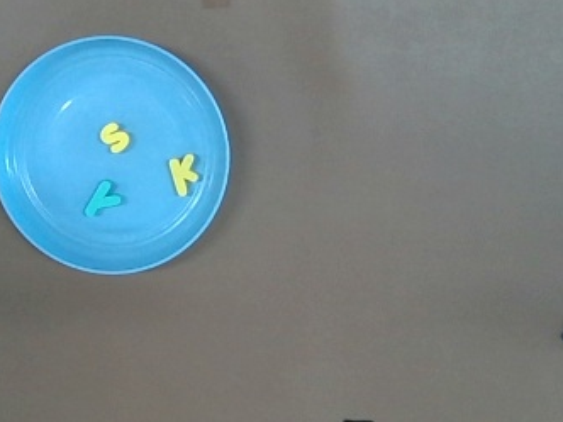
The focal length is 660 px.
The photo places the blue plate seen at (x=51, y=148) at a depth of 21.2 inches.
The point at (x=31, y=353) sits 22.6 inches from the camera.
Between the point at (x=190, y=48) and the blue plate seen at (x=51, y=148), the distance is 5.7 inches.
